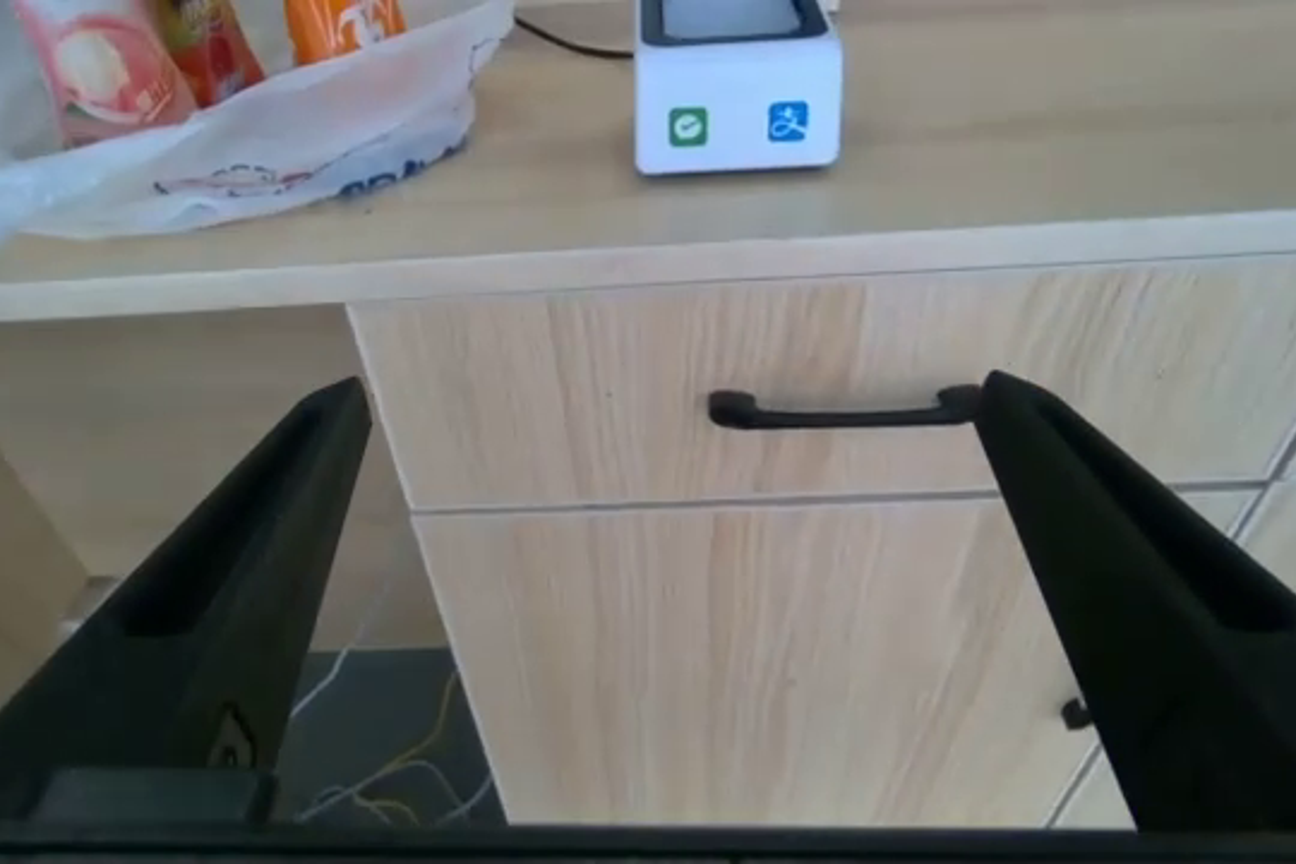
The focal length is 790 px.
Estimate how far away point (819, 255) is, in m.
0.336
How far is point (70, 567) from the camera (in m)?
1.199
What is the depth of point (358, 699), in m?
1.237
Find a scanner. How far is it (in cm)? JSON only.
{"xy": [733, 121], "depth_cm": 36.7}
